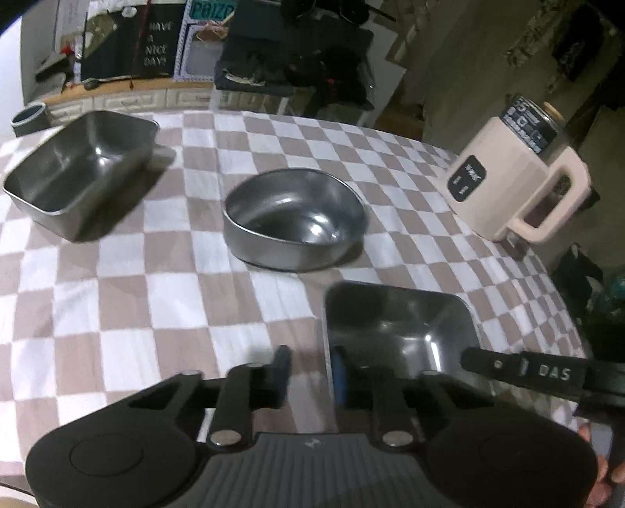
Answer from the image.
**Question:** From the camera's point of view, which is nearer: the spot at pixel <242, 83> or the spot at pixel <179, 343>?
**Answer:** the spot at pixel <179, 343>

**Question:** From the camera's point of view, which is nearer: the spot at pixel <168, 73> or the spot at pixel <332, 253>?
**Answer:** the spot at pixel <332, 253>

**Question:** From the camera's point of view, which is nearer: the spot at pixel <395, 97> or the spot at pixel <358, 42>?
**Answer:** the spot at pixel <358, 42>

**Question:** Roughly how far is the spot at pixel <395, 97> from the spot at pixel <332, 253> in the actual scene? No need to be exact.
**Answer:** about 260 cm

